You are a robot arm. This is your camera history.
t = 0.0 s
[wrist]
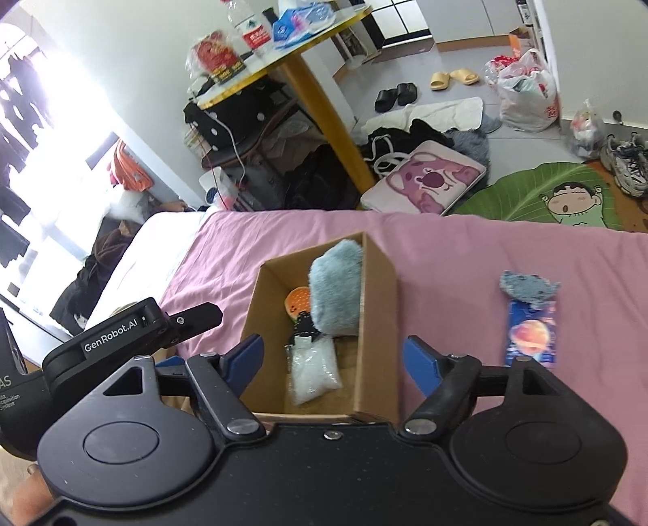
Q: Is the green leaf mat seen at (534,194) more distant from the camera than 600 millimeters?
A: Yes
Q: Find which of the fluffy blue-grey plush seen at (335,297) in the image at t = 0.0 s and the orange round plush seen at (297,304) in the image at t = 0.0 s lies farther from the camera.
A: The orange round plush
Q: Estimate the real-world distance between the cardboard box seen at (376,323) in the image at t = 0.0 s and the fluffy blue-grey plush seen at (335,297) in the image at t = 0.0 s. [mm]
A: Around 45 millimeters
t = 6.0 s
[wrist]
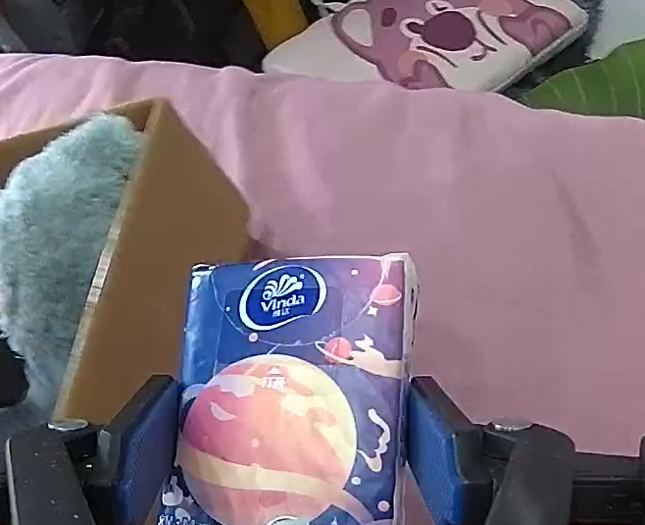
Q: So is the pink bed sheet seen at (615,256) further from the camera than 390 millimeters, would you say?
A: No
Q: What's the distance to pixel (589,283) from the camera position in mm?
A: Around 265 millimeters
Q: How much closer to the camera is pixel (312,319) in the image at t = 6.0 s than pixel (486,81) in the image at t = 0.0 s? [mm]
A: 1025 millimeters
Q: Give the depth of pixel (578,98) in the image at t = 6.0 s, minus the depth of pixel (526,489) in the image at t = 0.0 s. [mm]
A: 873 millimeters
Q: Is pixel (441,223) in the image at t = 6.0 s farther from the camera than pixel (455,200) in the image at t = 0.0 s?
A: No
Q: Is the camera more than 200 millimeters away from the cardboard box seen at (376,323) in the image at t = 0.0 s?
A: Yes
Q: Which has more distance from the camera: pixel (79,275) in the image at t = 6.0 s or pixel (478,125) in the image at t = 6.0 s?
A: Pixel (478,125) in the image at t = 6.0 s
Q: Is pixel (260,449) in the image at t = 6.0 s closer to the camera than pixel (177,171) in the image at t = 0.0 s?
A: Yes
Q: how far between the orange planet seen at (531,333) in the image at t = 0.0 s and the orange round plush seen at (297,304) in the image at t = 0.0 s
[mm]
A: Around 277 millimeters
